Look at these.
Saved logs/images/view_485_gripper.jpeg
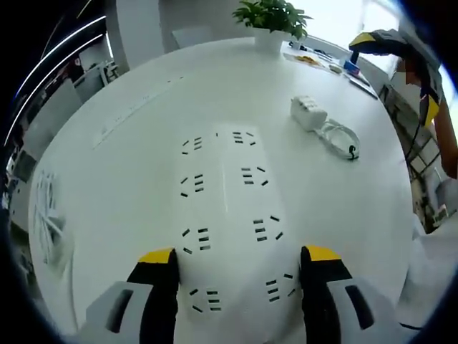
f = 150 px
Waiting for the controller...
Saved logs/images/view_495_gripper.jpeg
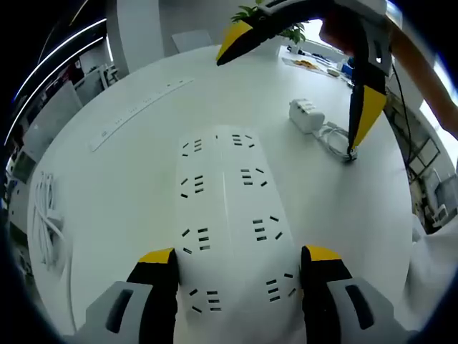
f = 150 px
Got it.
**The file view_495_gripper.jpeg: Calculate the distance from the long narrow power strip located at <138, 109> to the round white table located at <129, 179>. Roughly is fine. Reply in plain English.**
A straight line from the long narrow power strip located at <138, 109> to the round white table located at <129, 179> would be 197 mm long.

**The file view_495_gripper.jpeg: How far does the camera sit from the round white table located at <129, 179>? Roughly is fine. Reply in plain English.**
Looking through the camera, the round white table located at <129, 179> is about 158 mm away.

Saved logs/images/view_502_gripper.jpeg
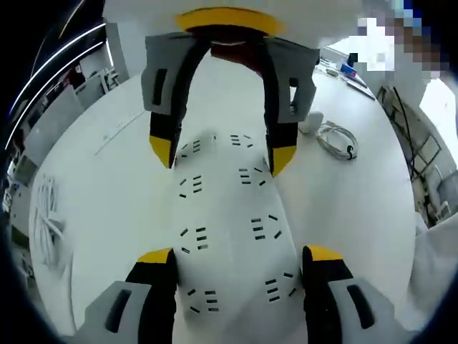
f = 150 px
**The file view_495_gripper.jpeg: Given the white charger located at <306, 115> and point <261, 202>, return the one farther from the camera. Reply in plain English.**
Depth comparison of the white charger located at <306, 115> and point <261, 202>: the farther is the white charger located at <306, 115>.

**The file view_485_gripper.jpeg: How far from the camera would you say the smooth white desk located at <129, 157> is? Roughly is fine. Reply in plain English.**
The z-distance from the camera to the smooth white desk located at <129, 157> is 173 mm.

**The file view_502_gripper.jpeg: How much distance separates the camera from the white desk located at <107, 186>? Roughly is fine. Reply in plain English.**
The z-distance from the camera to the white desk located at <107, 186> is 155 mm.

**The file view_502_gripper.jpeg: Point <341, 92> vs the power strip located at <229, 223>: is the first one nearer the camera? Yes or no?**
no

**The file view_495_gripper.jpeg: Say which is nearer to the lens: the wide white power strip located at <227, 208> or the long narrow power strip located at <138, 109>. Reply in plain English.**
Weighing the wide white power strip located at <227, 208> against the long narrow power strip located at <138, 109> for camera distance, the nearer is the wide white power strip.

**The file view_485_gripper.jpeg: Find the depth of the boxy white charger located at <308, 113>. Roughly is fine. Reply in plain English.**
In camera coordinates, the boxy white charger located at <308, 113> has a depth of 174 mm.

